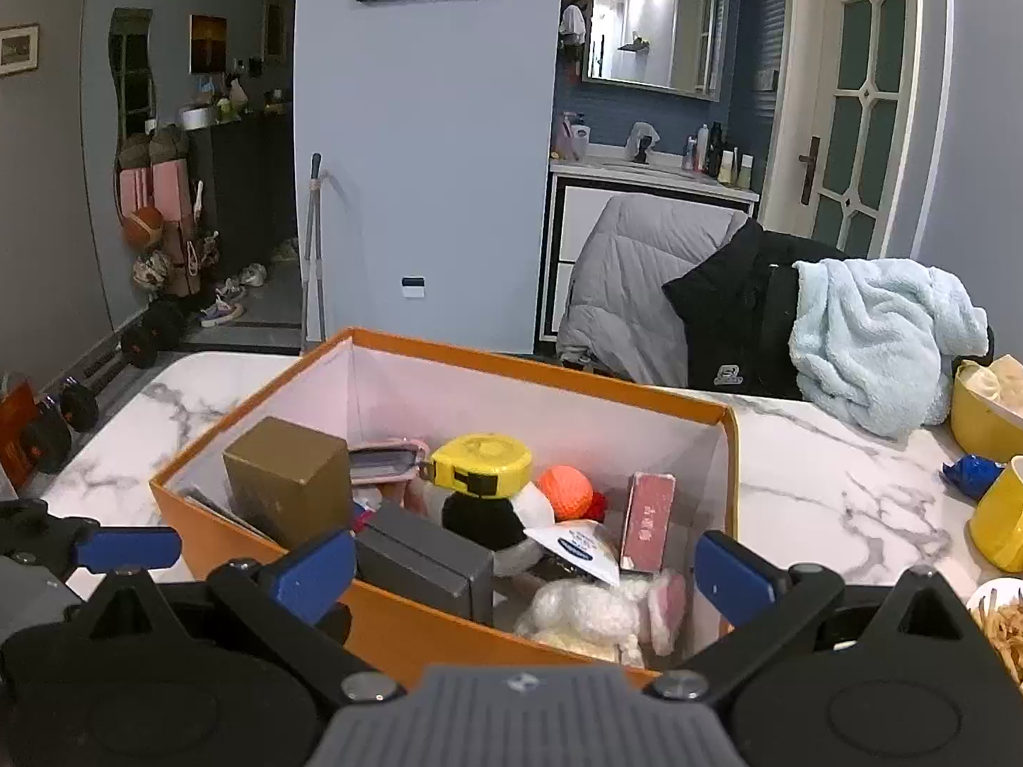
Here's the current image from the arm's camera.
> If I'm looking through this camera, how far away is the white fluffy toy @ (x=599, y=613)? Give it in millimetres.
240
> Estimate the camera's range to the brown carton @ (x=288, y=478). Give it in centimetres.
24.2
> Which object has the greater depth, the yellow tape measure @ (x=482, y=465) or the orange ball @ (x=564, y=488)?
orange ball
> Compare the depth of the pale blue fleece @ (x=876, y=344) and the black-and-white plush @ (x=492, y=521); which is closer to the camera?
black-and-white plush
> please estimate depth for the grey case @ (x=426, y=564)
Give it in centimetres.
26.4
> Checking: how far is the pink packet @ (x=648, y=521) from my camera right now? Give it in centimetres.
29.1
